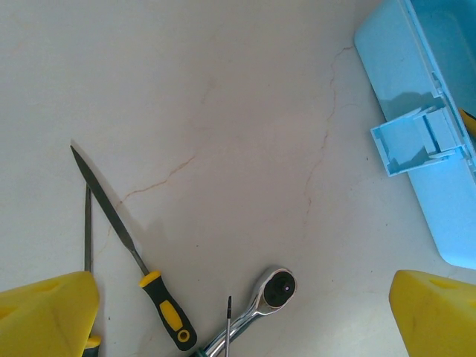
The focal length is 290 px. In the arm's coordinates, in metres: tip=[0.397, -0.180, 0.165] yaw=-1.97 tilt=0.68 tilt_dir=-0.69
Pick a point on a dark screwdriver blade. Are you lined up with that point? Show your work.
Dark screwdriver blade: pixel (91, 181)
Spot straight below the gripper: (202, 256)
Offset right in the picture: about -0.085 m
Offset up in the picture: about 0.057 m
Picture right, in the arm's axes = (cos(yaw), sin(yaw)) = (cos(-1.97), sin(-1.97)) = (-0.389, -0.921)
Picture up, in the arm's axes = (-sin(yaw), cos(yaw)) = (0.921, -0.389)
Move = offset right * picture right + offset up * picture up = -0.085 * (-0.389, -0.921) + 0.057 * (0.921, -0.389) = (0.086, 0.056) m
Goal = tip + move = (0.397, -0.180) + (0.086, 0.056) = (0.483, -0.124) m
Distance to move = sqrt(0.086^2 + 0.056^2) = 0.103 m
Lined up (within 0.02 m)? 0.103 >= 0.02, so no
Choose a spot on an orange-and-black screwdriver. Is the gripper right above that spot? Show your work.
Orange-and-black screwdriver: pixel (179, 327)
Spot straight below the gripper: (202, 256)
Offset right in the picture: about -0.017 m
Offset up in the picture: about -0.047 m
Picture right, in the arm's axes = (cos(yaw), sin(yaw)) = (cos(-1.97), sin(-1.97)) = (-0.389, -0.921)
Picture up, in the arm's axes = (-sin(yaw), cos(yaw)) = (0.921, -0.389)
Move = offset right * picture right + offset up * picture up = -0.017 * (-0.389, -0.921) + (-0.047) * (0.921, -0.389) = (-0.037, 0.034) m
Goal = tip + move = (0.397, -0.180) + (-0.037, 0.034) = (0.360, -0.146) m
Distance to move = sqrt((-0.037)^2 + 0.034^2) = 0.050 m
Lined up (within 0.02 m)? 0.050 >= 0.02, so no
